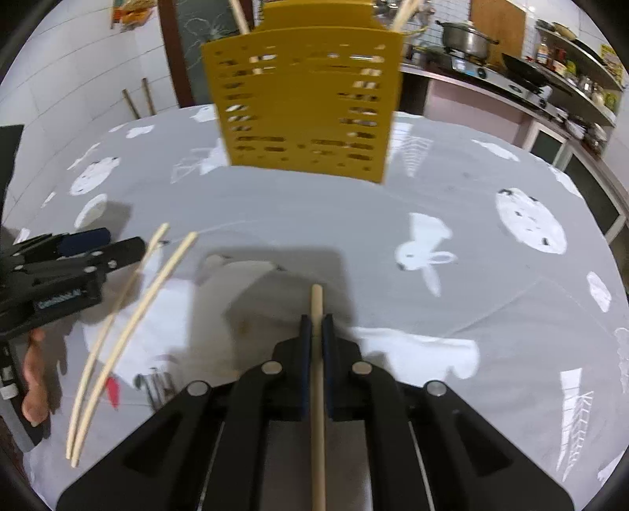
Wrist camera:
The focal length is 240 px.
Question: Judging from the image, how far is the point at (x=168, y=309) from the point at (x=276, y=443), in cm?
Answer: 10.3

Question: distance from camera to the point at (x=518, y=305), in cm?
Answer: 12.5

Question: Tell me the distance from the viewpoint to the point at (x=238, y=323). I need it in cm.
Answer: 12.8

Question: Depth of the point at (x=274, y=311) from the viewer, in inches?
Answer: 5.2

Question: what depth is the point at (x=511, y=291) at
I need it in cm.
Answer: 13.2

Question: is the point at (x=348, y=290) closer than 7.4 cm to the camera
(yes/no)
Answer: no

